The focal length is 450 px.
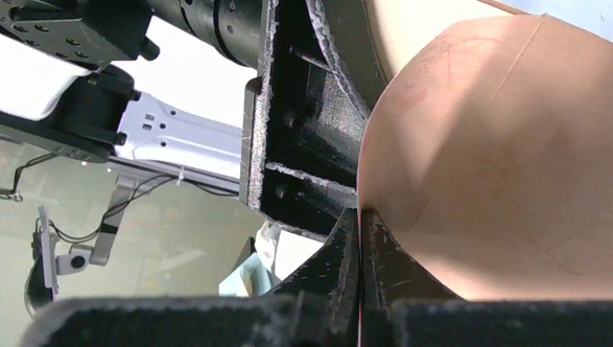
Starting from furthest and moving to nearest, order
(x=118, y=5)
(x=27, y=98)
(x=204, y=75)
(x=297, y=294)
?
(x=204, y=75)
(x=27, y=98)
(x=118, y=5)
(x=297, y=294)

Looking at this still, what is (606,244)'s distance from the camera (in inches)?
5.01

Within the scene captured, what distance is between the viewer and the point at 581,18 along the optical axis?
0.40m

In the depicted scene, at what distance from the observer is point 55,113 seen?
17.19 inches

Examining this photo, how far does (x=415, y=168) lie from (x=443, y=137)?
0.043 ft

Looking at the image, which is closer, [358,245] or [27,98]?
[358,245]

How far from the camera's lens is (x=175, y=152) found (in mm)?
496

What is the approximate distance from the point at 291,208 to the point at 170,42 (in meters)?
0.66

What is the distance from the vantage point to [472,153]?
138 millimetres

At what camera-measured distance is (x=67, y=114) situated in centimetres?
44.2

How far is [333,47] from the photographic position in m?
0.12

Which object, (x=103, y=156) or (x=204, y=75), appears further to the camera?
(x=204, y=75)

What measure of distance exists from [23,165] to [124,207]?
0.574 feet

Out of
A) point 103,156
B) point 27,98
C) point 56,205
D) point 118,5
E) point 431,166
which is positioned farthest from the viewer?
point 56,205

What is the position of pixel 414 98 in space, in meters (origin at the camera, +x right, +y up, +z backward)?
(0.031, 0.022, -0.128)

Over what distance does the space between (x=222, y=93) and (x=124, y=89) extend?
1.149ft

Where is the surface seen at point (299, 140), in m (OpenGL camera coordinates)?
(-0.002, 0.010, -0.144)

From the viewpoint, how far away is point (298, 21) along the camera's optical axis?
0.432 ft

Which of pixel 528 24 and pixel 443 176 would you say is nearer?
pixel 528 24

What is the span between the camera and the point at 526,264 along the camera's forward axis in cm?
14.1

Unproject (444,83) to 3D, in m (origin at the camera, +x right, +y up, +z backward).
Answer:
(0.040, 0.026, -0.127)

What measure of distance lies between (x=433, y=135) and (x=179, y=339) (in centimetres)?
11.5

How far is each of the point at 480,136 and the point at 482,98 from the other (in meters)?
0.01
